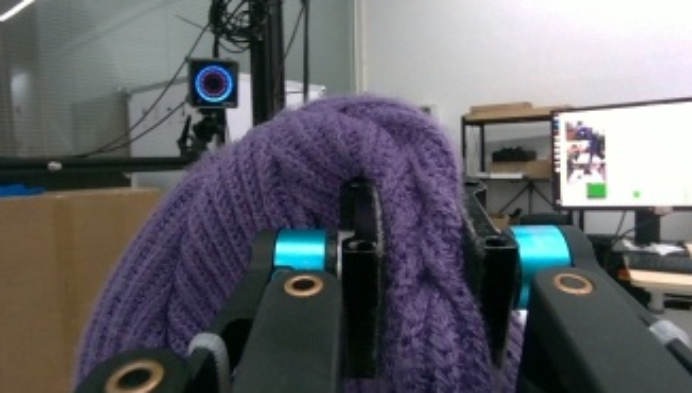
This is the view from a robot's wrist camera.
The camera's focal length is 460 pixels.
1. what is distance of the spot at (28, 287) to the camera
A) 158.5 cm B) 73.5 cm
A) 158.5 cm
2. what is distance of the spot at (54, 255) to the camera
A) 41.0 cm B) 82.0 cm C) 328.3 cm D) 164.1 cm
D) 164.1 cm
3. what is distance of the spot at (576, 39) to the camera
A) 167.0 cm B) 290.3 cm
B) 290.3 cm
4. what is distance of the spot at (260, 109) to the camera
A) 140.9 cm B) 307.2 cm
A) 140.9 cm
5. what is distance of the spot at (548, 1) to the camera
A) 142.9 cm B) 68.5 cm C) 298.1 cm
C) 298.1 cm
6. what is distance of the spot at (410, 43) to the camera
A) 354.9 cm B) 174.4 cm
A) 354.9 cm
